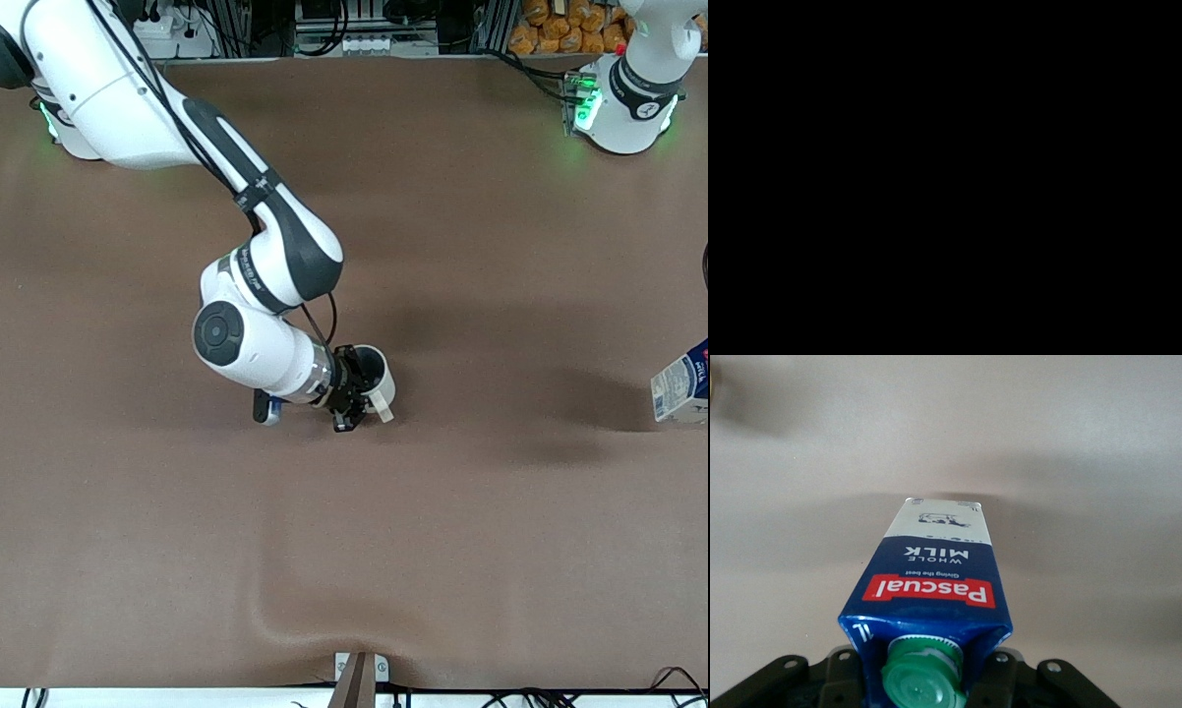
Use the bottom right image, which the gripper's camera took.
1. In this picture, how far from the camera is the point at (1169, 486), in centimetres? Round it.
38 centimetres
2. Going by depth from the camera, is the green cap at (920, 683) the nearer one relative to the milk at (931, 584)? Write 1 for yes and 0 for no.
1
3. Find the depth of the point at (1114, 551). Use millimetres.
407 millimetres
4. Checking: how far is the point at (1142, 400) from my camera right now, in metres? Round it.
0.35 metres
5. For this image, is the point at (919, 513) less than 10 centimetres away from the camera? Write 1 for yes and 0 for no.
0
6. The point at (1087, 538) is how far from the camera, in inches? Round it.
16 inches
